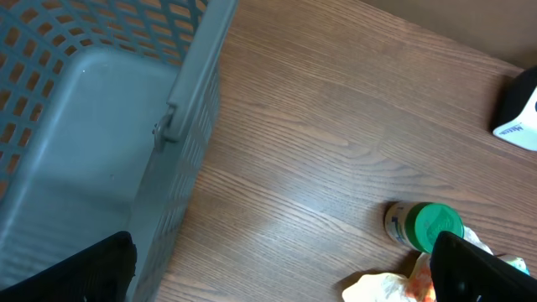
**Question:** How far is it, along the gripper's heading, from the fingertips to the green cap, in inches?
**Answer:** 8

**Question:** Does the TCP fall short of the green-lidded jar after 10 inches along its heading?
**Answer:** no

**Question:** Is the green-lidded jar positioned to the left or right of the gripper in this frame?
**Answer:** right

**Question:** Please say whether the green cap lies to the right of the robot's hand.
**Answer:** yes

